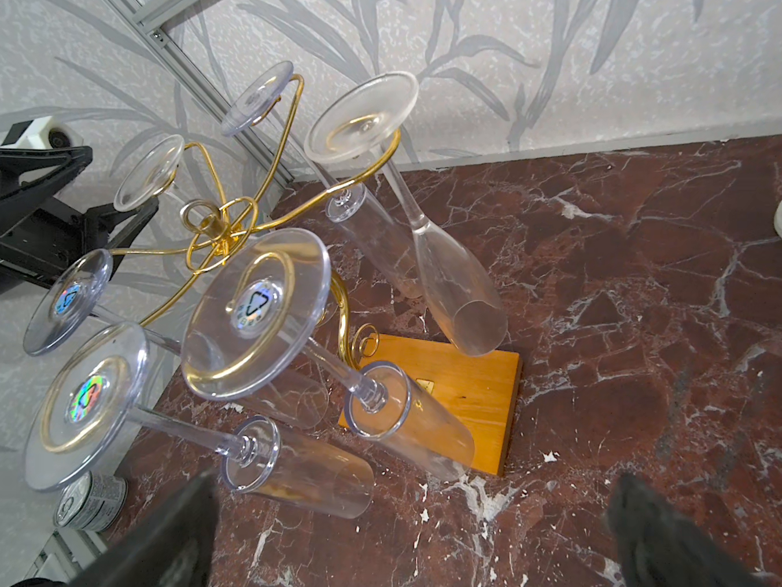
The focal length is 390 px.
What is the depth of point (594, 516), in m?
0.34
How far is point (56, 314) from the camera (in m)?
0.25
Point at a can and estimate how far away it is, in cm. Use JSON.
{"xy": [93, 500], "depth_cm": 60.1}
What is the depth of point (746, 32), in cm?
42.3
